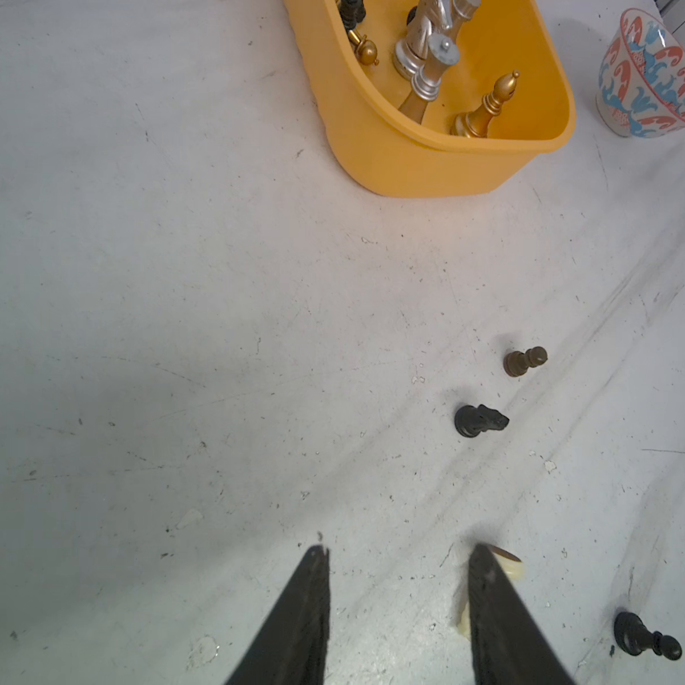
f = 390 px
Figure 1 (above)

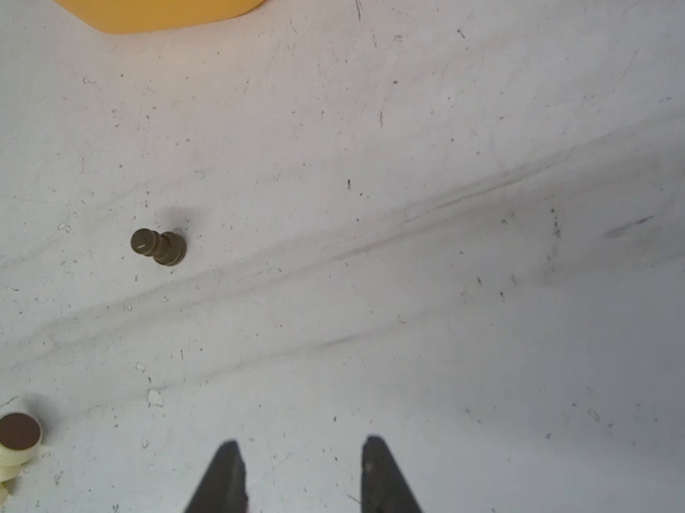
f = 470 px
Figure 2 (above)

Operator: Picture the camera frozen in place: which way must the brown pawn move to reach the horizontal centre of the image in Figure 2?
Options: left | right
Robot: right
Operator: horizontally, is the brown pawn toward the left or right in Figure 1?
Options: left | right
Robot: right
